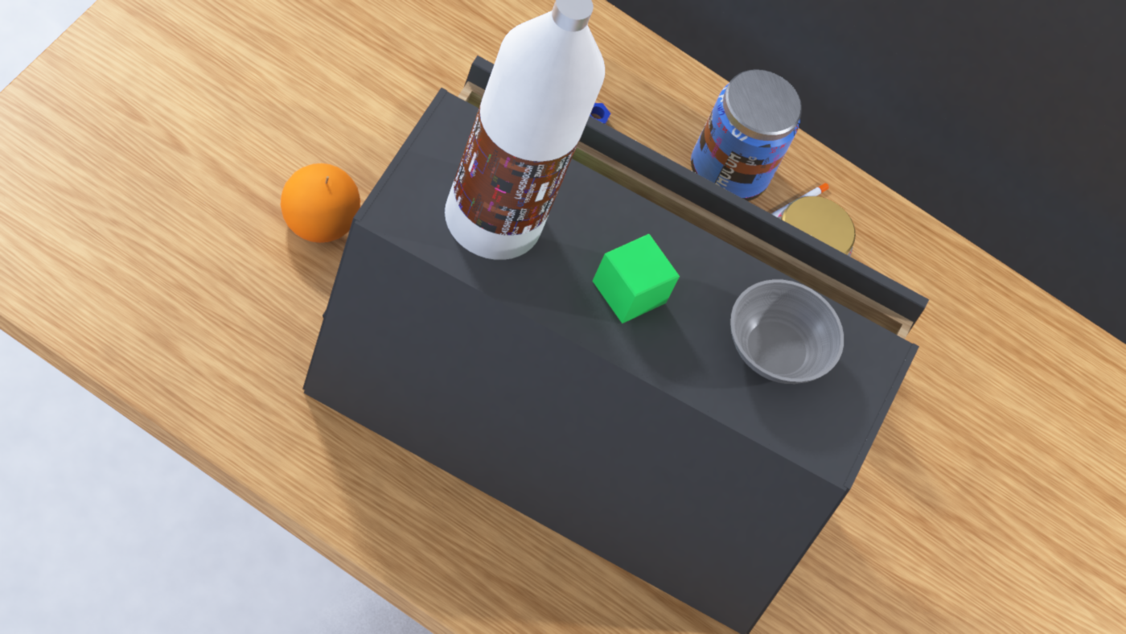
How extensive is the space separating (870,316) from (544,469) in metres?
0.335

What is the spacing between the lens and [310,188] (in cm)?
257.7

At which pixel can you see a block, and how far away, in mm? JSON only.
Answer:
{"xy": [635, 278], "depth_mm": 2262}

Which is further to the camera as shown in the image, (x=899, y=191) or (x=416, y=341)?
(x=899, y=191)

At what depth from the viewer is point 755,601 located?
245.7cm

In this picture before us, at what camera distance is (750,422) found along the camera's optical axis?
2.271 m

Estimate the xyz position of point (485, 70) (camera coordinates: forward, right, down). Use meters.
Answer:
(2.413, -0.072, -0.227)

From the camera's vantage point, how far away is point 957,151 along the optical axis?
290.8 cm

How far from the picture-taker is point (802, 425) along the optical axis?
2282 millimetres

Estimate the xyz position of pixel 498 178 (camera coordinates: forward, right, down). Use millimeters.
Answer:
(2198, -54, -116)

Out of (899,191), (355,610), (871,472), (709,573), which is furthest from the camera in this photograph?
(355,610)

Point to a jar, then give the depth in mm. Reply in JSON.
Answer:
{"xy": [748, 133], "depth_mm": 2674}

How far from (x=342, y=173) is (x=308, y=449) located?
28.5 centimetres

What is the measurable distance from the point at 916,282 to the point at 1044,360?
15.7 centimetres

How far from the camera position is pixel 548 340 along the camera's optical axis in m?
2.287

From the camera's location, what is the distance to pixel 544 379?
233.5cm

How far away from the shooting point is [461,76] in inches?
109.40

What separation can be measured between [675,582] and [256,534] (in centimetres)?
108.3

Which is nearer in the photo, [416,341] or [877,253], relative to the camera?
[416,341]
